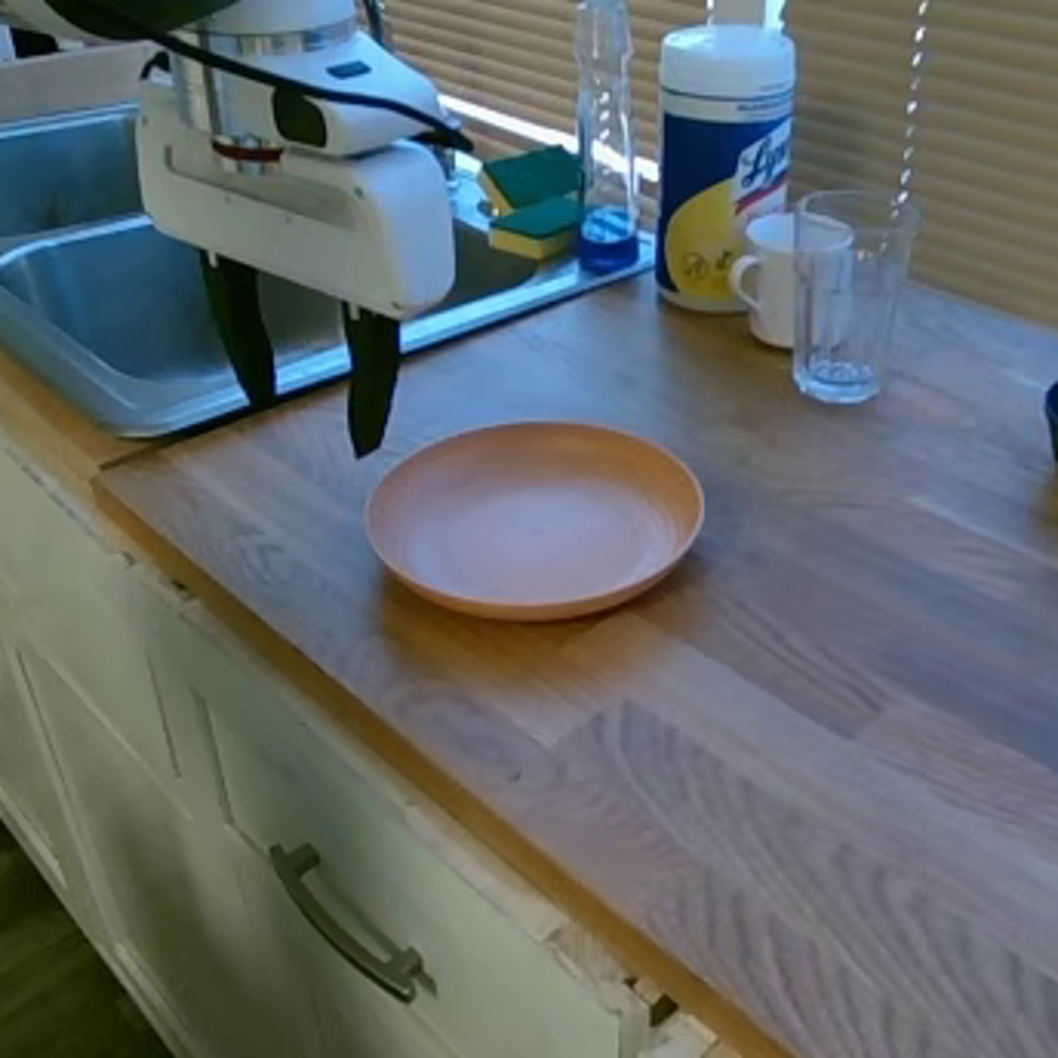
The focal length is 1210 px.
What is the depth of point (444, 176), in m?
0.565
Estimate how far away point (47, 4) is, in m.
0.449
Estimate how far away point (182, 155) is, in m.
0.621
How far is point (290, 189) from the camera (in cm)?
58.3
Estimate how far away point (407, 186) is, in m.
0.547
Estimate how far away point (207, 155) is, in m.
0.609
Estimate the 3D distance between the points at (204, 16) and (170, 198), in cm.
17.3
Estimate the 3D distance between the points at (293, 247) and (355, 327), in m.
0.048
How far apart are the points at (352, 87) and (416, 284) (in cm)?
9.0
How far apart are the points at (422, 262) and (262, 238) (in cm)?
10.0
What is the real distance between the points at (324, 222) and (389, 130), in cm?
6.4
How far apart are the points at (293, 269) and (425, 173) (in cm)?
9.5
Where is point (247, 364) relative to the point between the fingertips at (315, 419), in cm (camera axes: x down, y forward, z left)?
-3.1, -0.1, 3.8
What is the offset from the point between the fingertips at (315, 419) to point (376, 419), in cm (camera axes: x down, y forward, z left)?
0.2, -3.3, -4.1
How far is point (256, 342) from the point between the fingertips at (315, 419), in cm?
5.4
